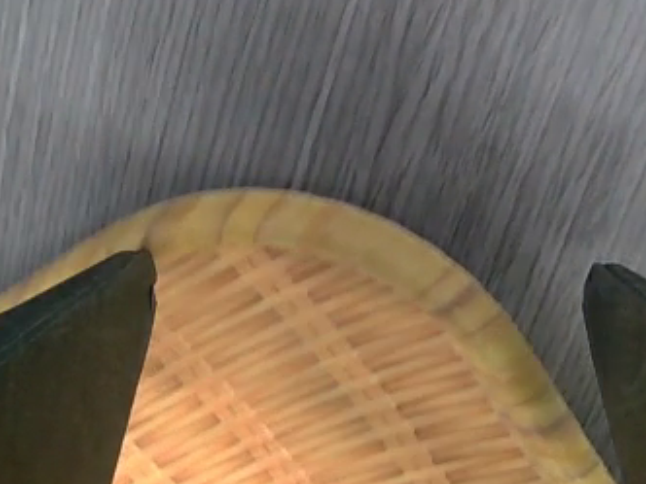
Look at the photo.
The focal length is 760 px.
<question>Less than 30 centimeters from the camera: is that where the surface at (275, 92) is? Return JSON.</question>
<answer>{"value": true}</answer>
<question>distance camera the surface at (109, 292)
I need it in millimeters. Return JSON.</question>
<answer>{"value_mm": 129}</answer>
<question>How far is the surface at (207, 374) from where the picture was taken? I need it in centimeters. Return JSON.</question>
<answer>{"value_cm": 17.8}</answer>
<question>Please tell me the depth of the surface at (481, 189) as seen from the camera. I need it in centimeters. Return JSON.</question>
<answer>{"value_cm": 16.1}</answer>
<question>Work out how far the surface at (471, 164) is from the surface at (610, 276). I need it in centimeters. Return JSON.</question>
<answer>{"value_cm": 4.1}</answer>
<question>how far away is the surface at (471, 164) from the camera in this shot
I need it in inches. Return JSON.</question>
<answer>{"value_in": 6.3}</answer>
